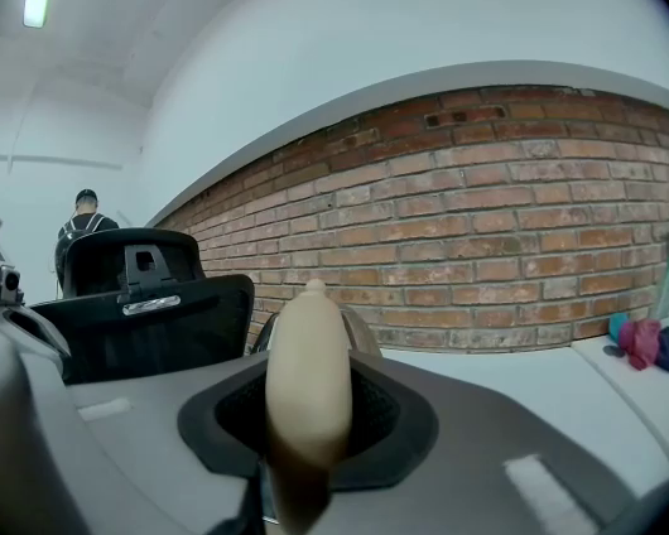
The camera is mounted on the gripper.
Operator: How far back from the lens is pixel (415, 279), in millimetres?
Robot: Approximately 498 mm.
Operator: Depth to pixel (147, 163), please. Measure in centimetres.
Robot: Somewhere near 118.6 cm.
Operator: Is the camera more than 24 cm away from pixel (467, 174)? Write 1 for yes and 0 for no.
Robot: 1
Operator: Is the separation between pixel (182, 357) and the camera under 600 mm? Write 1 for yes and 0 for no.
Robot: 1
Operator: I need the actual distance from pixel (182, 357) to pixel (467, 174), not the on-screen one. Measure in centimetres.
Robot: 79.1 cm or so.
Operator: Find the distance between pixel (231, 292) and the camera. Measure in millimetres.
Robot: Estimated at 400 mm.
